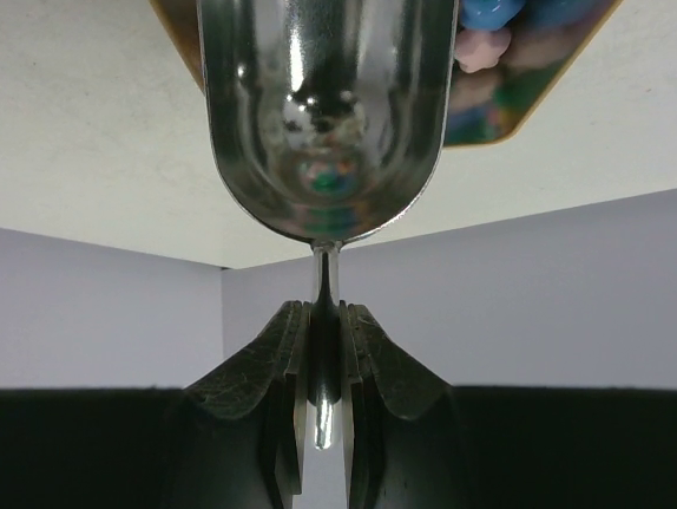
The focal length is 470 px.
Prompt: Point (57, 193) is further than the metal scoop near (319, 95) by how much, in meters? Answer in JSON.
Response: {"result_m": 0.234}

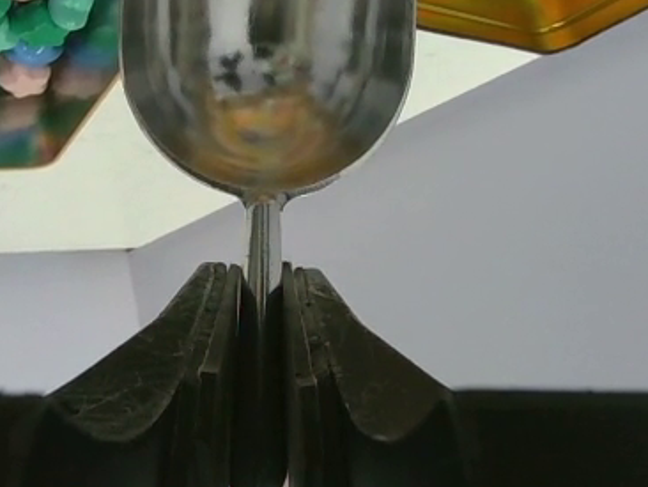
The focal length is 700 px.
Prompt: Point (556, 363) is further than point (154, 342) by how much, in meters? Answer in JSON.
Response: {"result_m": 0.401}

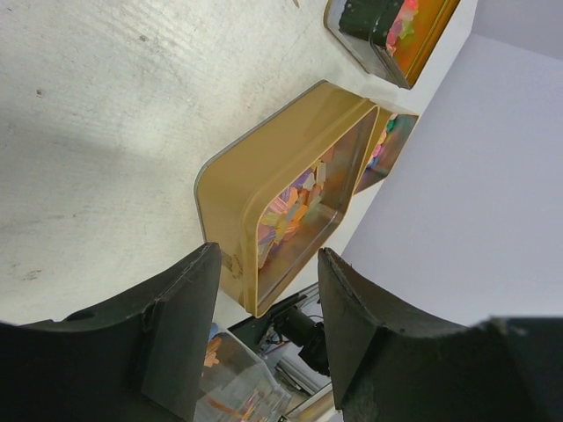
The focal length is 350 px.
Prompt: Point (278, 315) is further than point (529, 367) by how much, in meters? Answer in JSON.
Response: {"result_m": 0.643}

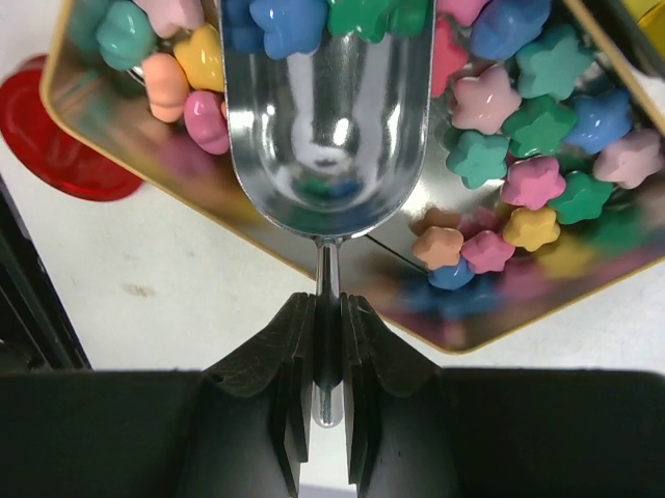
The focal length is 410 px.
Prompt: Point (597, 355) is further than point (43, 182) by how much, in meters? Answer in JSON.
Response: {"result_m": 0.074}

